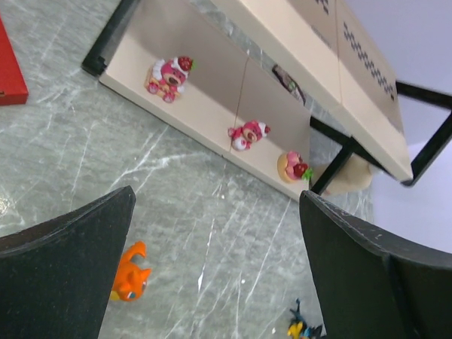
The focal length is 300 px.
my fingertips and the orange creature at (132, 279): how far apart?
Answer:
8 inches
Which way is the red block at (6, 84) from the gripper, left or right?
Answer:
left
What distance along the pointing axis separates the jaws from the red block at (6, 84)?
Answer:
7 inches
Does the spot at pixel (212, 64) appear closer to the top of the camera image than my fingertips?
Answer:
yes
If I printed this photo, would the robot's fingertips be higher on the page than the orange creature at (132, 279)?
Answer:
yes
